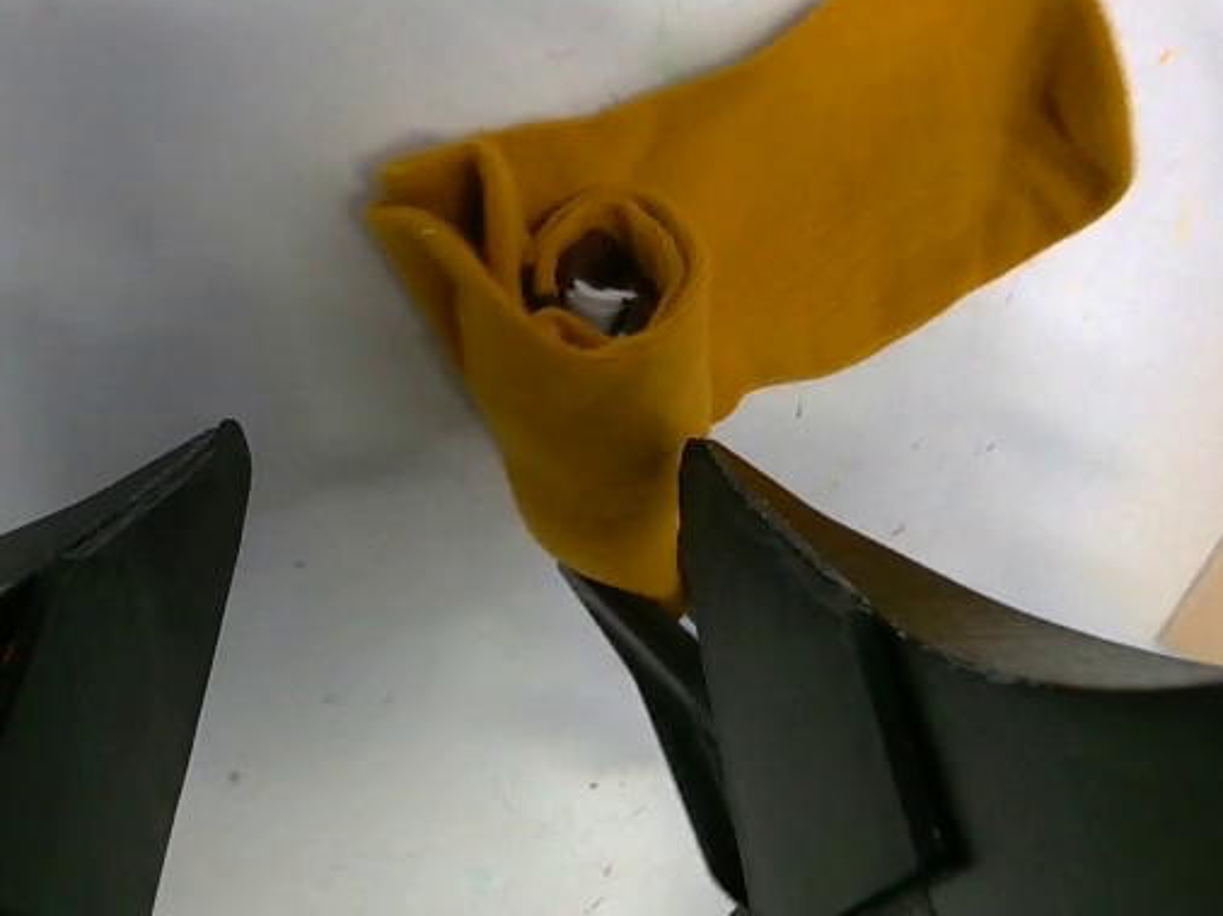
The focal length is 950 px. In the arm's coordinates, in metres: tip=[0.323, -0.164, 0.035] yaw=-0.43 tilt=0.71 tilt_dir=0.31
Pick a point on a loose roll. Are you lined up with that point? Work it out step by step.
Loose roll: pixel (588, 269)
Going straight down, the gripper lands at: (384, 383)
Error right in the picture ~ 0.038 m
Error up in the picture ~ 0.018 m
Picture right, in the arm's axes = (cos(yaw), sin(yaw)) = (cos(-0.43), sin(-0.43)) = (0.909, -0.417)
Picture up, in the arm's axes = (-sin(yaw), cos(yaw)) = (0.417, 0.909)
Move = error right * picture right + error up * picture up = 0.038 * (0.909, -0.417) + 0.018 * (0.417, 0.909) = (0.042, 0.001) m
Goal = tip + move = (0.323, -0.164) + (0.042, 0.001) = (0.365, -0.163) m
Distance to move = sqrt(0.042**2 + 0.001**2) = 0.042 m
Lined up (within 0.02 m)? 0.042 >= 0.02, so no
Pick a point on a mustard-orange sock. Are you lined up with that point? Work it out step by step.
Mustard-orange sock: pixel (866, 192)
Going straight down, the gripper lands at: (384, 383)
Error right in the picture ~ 0.112 m
Error up in the picture ~ 0.022 m
Picture right, in the arm's axes = (cos(yaw), sin(yaw)) = (cos(-0.43), sin(-0.43)) = (0.909, -0.417)
Picture up, in the arm's axes = (-sin(yaw), cos(yaw)) = (0.417, 0.909)
Move = error right * picture right + error up * picture up = 0.112 * (0.909, -0.417) + 0.022 * (0.417, 0.909) = (0.111, -0.027) m
Goal = tip + move = (0.323, -0.164) + (0.111, -0.027) = (0.434, -0.191) m
Distance to move = sqrt(0.111**2 + (-0.027)**2) = 0.114 m
Lined up (within 0.02 m)? 0.114 >= 0.02, so no
